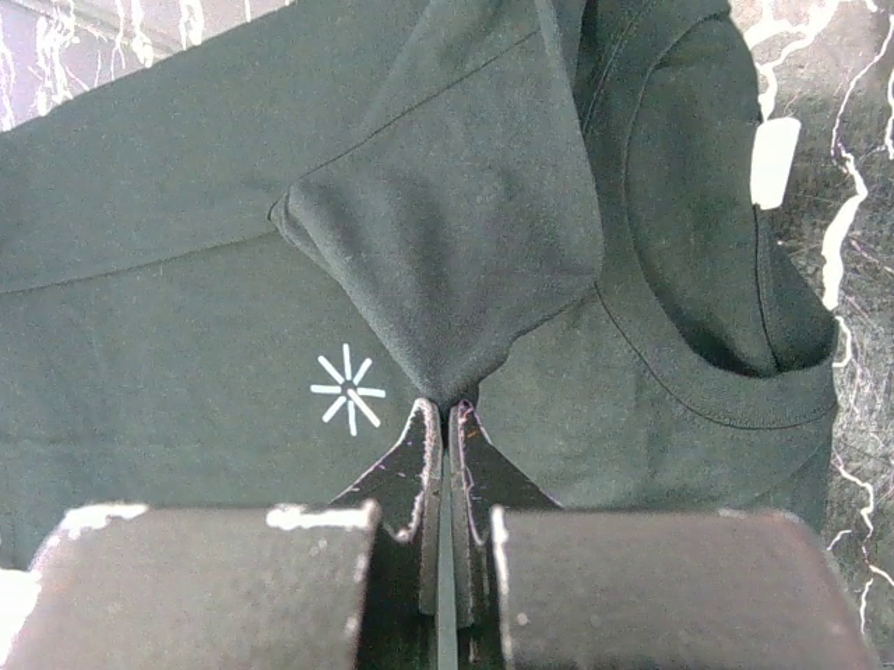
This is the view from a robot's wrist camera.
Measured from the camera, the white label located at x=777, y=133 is 19.7 centimetres away.
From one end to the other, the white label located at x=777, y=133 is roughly 3.2 centimetres.
